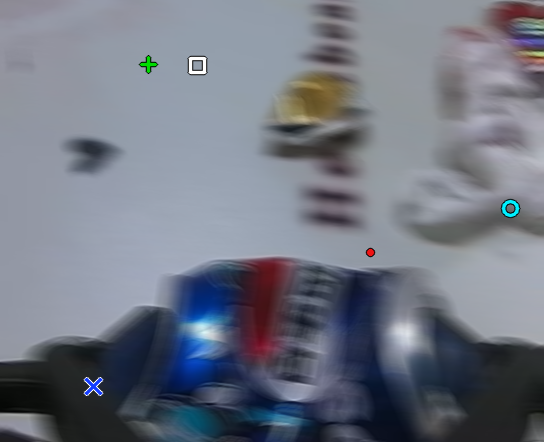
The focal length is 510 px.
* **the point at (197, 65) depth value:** 31.4 cm.
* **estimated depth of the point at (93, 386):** 8.4 cm.
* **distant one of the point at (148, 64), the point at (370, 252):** The point at (148, 64).
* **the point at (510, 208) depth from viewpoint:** 27.7 cm.
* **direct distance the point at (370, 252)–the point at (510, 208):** 9.4 cm.
